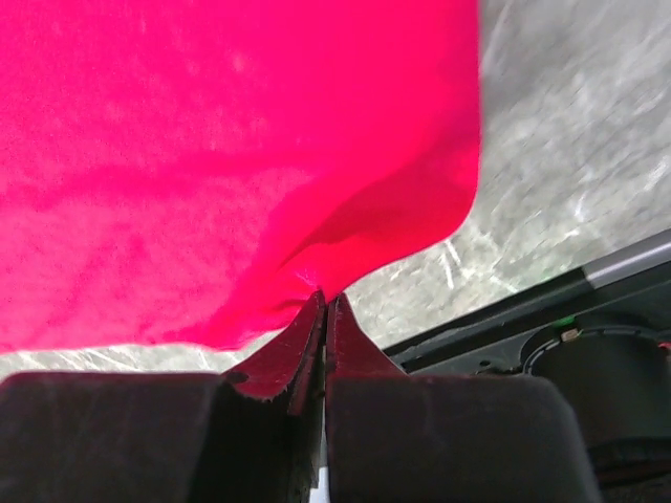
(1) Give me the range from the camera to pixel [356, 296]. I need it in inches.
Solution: 8.7 inches
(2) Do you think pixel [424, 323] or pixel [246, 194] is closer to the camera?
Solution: Pixel [246, 194]
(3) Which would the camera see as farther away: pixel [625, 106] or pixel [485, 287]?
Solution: Pixel [485, 287]
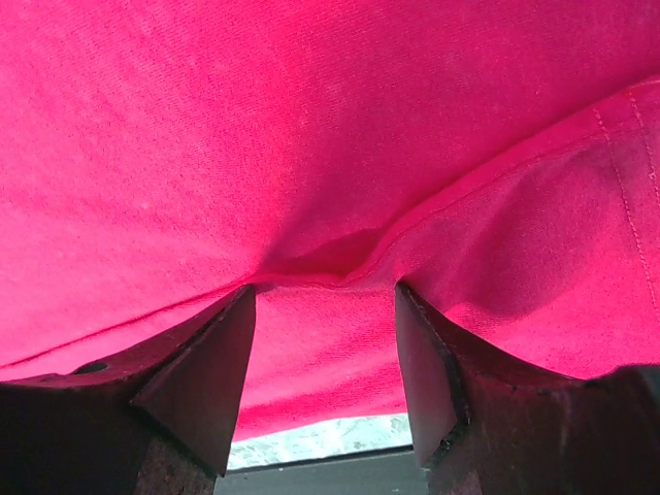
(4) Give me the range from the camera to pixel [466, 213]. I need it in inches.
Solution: 4.7 inches
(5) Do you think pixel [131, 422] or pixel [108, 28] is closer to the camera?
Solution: Pixel [131, 422]
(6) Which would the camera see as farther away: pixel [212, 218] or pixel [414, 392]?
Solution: Pixel [212, 218]
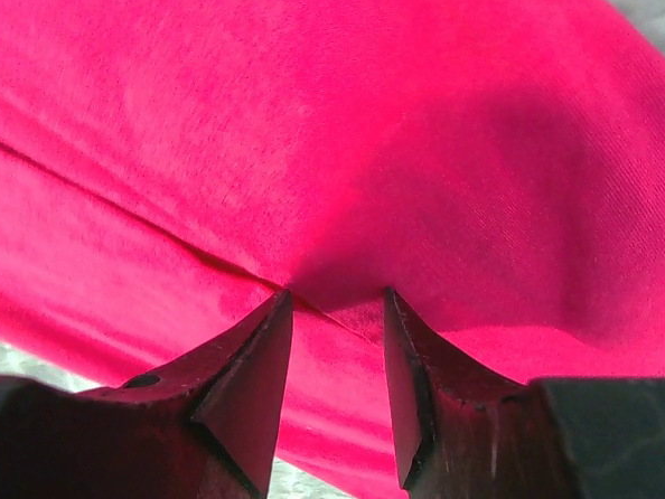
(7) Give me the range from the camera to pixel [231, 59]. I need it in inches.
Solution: 4.4 inches
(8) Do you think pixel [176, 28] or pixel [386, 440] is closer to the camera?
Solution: Pixel [176, 28]
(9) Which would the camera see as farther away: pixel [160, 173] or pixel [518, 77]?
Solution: Pixel [160, 173]
